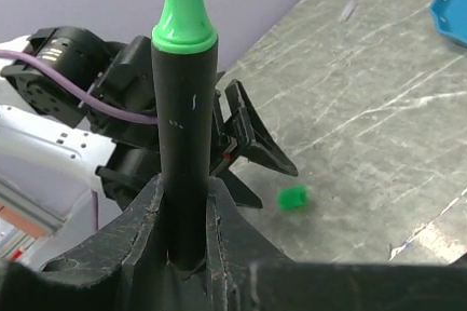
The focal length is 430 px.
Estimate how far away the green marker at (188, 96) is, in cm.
10.4
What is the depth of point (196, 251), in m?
0.134
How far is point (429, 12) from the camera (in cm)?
55.2
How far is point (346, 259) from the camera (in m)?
0.410
